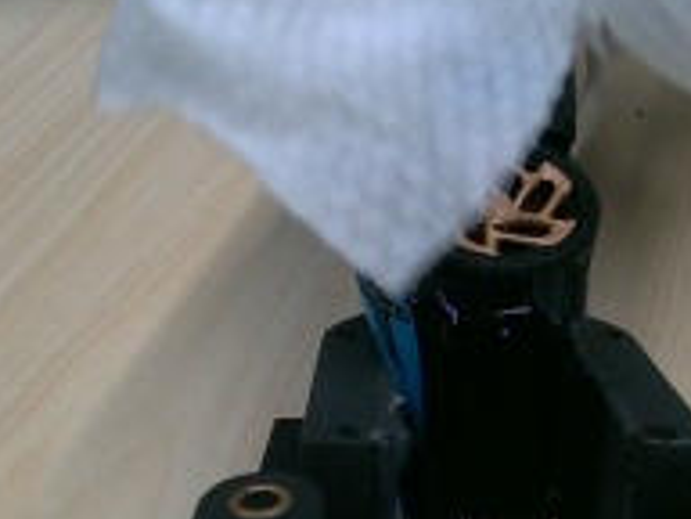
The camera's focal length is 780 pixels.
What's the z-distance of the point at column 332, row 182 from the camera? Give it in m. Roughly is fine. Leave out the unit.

0.08

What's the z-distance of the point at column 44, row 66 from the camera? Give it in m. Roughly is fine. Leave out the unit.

0.24

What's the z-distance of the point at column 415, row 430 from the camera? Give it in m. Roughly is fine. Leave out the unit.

0.08

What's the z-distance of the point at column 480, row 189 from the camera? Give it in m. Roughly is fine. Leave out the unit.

0.07

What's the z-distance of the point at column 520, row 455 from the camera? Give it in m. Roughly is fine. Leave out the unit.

0.08

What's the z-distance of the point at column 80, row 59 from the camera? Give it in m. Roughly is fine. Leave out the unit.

0.24

